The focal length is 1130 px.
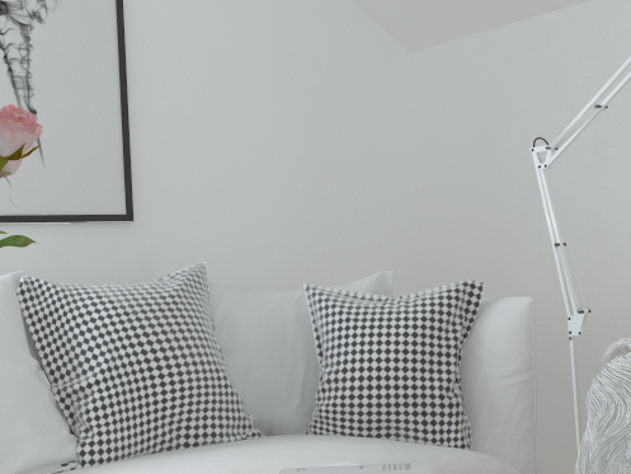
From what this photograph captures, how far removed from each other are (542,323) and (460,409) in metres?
0.93

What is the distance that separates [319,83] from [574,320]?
62.4 inches

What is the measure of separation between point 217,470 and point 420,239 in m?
1.81

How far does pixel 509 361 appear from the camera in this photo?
272cm

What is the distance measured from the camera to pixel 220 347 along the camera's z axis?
9.11 ft

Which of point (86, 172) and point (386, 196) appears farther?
point (386, 196)

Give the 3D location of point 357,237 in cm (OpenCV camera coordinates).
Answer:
(14, 0, 378)

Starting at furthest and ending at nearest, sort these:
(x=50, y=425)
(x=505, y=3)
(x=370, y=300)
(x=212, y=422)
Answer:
(x=505, y=3), (x=370, y=300), (x=212, y=422), (x=50, y=425)

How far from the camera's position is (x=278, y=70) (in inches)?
143

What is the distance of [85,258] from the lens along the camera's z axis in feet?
10.4

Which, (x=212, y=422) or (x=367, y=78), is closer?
(x=212, y=422)

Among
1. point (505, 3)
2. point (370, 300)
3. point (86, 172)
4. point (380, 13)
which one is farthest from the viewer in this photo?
point (380, 13)

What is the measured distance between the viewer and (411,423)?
270 cm

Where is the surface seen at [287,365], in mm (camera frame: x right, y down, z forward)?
(-72, 328, 2887)

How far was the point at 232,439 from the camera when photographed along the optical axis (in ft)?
8.83

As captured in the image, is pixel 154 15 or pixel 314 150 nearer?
pixel 154 15

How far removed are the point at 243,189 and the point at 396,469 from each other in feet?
6.40

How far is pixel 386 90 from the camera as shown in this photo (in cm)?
391

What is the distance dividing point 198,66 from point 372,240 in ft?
2.82

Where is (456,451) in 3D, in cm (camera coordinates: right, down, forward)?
(33, 50, 262)

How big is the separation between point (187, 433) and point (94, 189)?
2.89ft

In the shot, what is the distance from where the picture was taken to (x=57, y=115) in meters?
3.12

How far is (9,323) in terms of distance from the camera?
253cm
